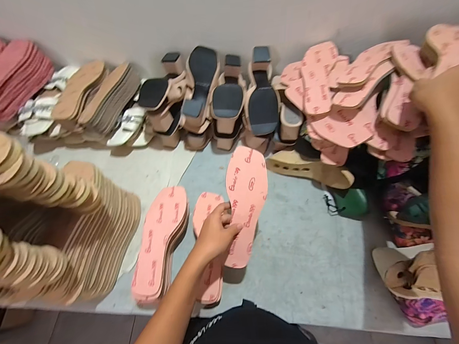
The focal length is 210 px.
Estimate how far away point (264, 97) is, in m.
0.570
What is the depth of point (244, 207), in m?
0.438
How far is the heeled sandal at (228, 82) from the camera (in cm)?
61.8
